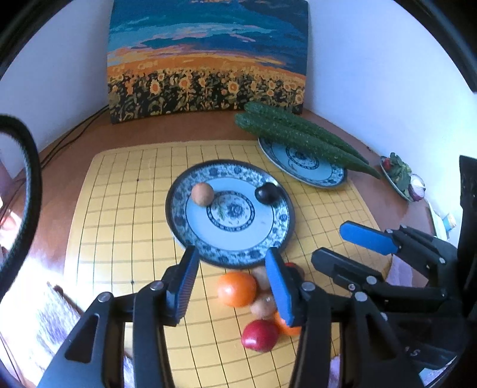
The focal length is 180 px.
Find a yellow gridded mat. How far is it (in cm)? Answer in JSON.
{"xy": [119, 224], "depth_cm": 18.1}
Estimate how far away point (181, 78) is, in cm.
30.4
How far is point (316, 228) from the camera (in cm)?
22.2
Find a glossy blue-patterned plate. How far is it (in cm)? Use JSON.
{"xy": [229, 254], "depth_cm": 17.8}
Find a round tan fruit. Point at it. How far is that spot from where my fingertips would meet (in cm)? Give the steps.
Where the fingertips would meet: pixel (230, 251), depth ≈ 13.1 cm
Round tan fruit: pixel (202, 194), depth ≈ 19.5 cm
Forward = object depth - fingertip depth = 19.5 - 13.1 = 6.4 cm
Right of the fingertips ≈ -3.0 cm
Down from the fingertips ≈ -4.5 cm
Distance = √(forward² + right² + down²) = √(6.4² + (-3.0)² + (-4.5)²) = 8.4 cm
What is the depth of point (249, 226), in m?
0.20
